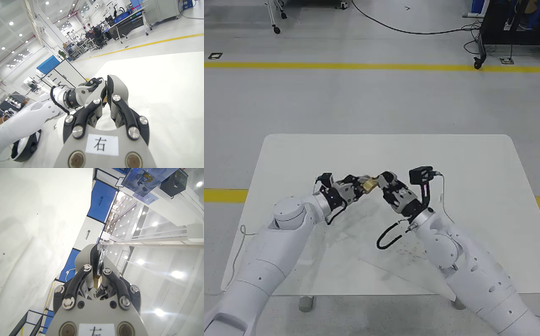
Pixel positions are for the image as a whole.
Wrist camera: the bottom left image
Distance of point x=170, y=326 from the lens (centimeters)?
Around 422.3 centimeters.
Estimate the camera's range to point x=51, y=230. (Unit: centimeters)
Approximately 20.2 centimeters.
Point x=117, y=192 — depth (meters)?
Roughly 2.971 meters.
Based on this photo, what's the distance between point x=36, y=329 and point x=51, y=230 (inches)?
Close to 95.3 inches.
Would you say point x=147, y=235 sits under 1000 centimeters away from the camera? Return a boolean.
true
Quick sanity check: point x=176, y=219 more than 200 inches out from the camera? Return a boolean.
false
